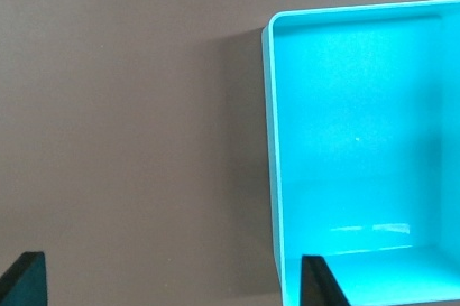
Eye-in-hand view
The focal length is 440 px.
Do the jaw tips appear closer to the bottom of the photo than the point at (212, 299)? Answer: No.
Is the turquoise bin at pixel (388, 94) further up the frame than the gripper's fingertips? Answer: Yes.
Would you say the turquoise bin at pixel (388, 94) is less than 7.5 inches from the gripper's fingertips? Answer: No.
